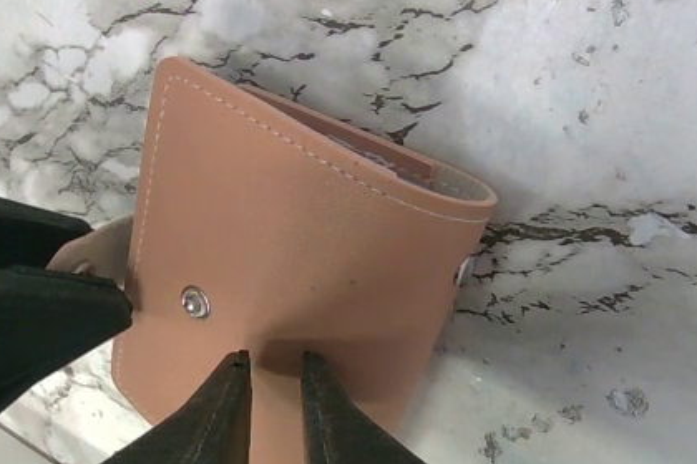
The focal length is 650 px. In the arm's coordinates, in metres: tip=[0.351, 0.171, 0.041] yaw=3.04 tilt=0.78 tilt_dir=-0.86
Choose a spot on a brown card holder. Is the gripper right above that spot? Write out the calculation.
Brown card holder: at (321, 237)
Spot straight below the gripper: (283, 363)
Error right in the image: about 0.011 m
Error up in the image: about 0.033 m
Image right, in the arm's axes = (cos(yaw), sin(yaw)) = (cos(3.04), sin(3.04)) = (-0.995, 0.101)
Image up, in the arm's axes = (-sin(yaw), cos(yaw)) = (-0.101, -0.995)
Move = error right * image right + error up * image up = 0.011 * (-0.995, 0.101) + 0.033 * (-0.101, -0.995) = (-0.014, -0.032) m
New position = tip + move = (0.351, 0.171) + (-0.014, -0.032) = (0.337, 0.139) m
Distance to move = sqrt((-0.014)^2 + (-0.032)^2) = 0.035 m
Lined up (within 0.02 m)? 0.035 >= 0.02, so no
